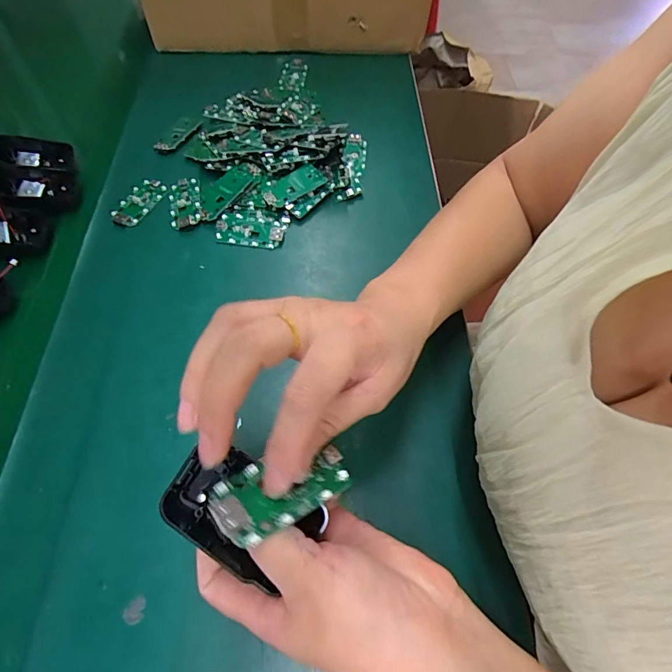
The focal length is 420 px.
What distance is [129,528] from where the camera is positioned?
28.2 cm

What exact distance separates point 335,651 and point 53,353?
0.305 m

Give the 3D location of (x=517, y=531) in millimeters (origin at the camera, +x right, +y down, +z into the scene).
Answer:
(82, 89, 193)

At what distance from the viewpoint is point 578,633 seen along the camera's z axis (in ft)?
0.551

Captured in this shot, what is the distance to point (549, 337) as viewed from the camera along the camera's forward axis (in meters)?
0.180

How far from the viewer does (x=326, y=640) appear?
6.19 inches

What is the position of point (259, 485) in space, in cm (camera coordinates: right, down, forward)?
(-3.4, 6.6, 18.7)

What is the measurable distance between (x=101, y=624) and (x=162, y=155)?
1.393 ft

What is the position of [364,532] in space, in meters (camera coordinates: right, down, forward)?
(0.014, 0.097, 0.209)

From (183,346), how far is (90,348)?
0.236ft

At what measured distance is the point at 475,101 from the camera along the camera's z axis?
87.6 centimetres

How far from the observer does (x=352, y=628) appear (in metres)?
0.156

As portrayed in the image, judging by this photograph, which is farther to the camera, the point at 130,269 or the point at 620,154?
the point at 130,269

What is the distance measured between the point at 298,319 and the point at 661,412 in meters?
0.146

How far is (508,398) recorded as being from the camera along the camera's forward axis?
19.3 cm

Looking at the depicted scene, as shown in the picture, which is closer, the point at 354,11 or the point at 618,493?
the point at 618,493

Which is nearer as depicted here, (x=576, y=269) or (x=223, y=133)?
(x=576, y=269)

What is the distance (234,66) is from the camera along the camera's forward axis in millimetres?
562

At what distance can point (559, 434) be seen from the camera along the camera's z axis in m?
0.169

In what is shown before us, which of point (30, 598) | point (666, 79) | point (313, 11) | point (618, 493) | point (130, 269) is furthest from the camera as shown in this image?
point (313, 11)

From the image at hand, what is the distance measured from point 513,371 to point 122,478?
26.6 cm

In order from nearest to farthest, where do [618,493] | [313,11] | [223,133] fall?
[618,493] < [223,133] < [313,11]

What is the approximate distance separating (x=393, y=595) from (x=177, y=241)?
0.354 m
